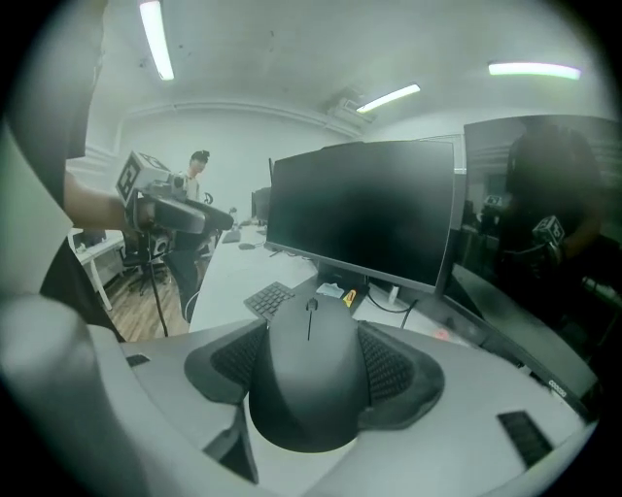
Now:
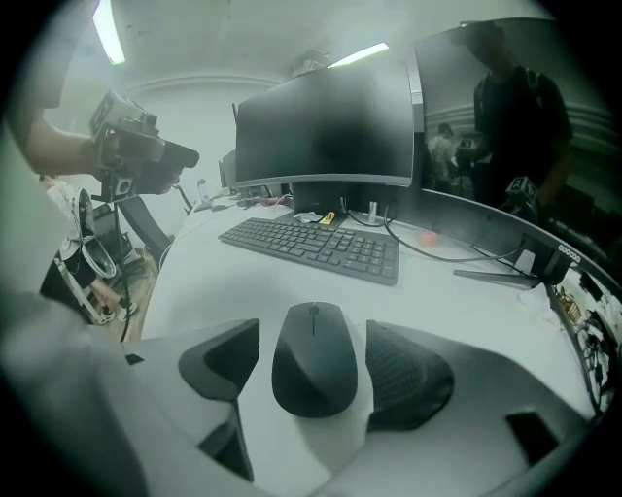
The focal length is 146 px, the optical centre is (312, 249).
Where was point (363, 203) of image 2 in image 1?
[386, 285]
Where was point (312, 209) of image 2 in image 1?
[335, 280]
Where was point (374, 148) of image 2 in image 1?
[405, 249]
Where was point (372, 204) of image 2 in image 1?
[394, 288]
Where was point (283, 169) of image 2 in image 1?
[312, 242]
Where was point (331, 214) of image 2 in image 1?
[353, 292]
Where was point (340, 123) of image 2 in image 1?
[374, 215]
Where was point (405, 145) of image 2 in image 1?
[437, 251]
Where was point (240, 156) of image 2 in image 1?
[273, 216]
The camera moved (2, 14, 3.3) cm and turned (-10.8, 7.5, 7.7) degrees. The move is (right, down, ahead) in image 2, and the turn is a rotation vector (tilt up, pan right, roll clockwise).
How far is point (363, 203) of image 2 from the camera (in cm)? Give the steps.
Match in image 1: (386, 285)
Lens distortion: small
Without the rotation = (386, 285) rotated by (10.8, -7.5, -7.7) degrees = (364, 248)
Parallax in y = 248 - 203 = 45 px
Pixels from centre = 248 - 249 = -1 px
Depth = (focal length · move down - pixels from centre · move ahead) / parallax = (146 · 14 - (-1) · 3.3) / 45 = (2044 - (-3.3)) / 45 = 2047.3 / 45 = 45.5 cm
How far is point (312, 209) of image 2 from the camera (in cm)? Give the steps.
Match in image 1: (335, 280)
Lens distortion: small
Without the rotation = (335, 280) rotated by (10.8, -7.5, -7.7) degrees = (317, 250)
Parallax in y = 250 - 209 = 41 px
Pixels from centre = 250 - 249 = 1 px
Depth = (focal length · move down - pixels from centre · move ahead) / parallax = (146 · 14 - 1 · 3.3) / 41 = (2044 - 3.3) / 41 = 2040.7 / 41 = 49.8 cm
